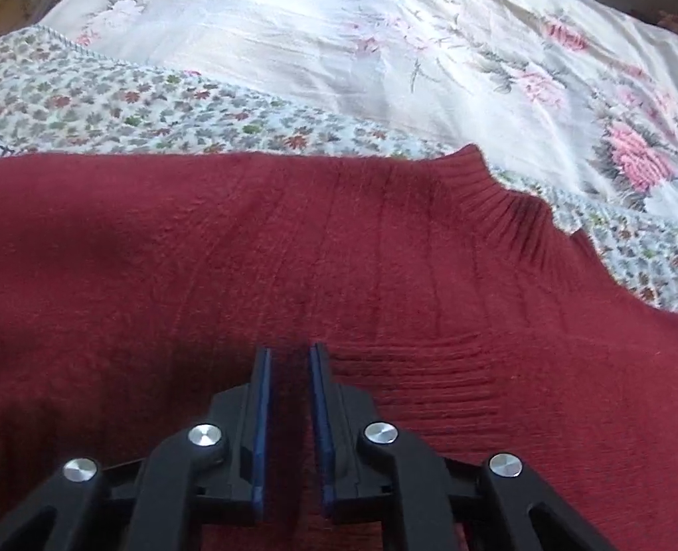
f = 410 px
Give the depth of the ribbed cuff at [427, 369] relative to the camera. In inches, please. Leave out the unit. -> 5.2
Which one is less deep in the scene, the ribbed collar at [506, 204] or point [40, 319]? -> point [40, 319]
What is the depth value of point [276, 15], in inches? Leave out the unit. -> 23.1
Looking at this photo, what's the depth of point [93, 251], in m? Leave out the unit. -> 0.145
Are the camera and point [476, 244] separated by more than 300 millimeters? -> no
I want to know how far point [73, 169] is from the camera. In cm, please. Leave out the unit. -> 17.0
